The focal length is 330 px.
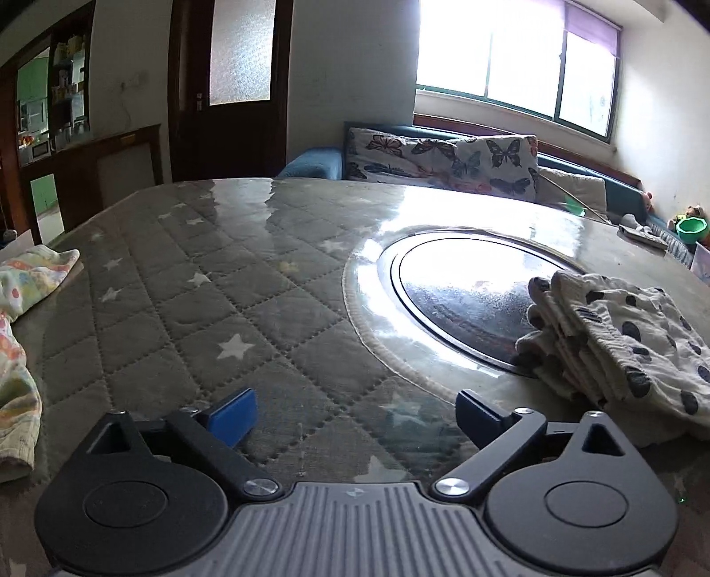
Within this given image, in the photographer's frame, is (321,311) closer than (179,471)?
No

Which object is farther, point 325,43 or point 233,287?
point 325,43

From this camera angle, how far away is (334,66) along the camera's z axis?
1.57 metres

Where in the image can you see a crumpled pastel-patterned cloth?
[27,284]

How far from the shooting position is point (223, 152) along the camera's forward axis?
2032 millimetres

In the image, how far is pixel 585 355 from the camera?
0.15 metres

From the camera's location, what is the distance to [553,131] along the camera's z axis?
2.14m

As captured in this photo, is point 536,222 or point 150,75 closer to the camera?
point 536,222

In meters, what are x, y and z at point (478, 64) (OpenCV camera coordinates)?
(1.000, -2.039, 1.986)

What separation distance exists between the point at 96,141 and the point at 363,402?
2057 millimetres

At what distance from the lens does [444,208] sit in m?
0.47

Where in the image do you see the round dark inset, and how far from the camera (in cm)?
(466, 298), 26.9 cm

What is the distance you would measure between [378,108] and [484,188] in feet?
2.62

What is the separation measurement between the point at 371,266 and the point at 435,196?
295 millimetres

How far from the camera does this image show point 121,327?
0.20 m

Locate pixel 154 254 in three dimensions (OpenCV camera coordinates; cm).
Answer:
(-21.2, -6.4, 30.0)

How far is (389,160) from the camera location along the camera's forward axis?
164.5 centimetres

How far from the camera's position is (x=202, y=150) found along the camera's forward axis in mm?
2022

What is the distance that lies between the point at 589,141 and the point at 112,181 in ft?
13.24
